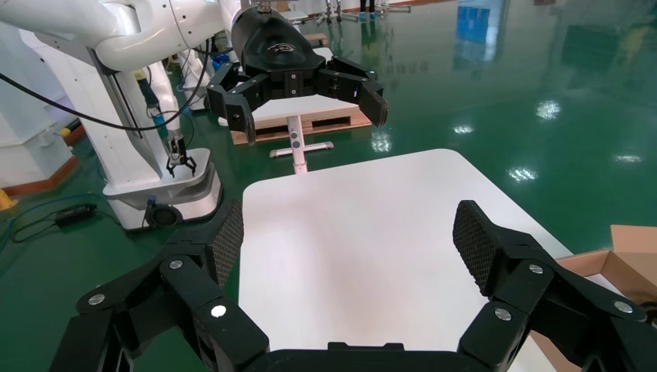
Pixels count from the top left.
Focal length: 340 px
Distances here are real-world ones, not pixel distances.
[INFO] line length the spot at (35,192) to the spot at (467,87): 3.89 m.
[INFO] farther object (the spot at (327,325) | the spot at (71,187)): The spot at (71,187).
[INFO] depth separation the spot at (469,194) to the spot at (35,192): 1.88 m.
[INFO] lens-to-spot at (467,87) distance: 3.32 m.
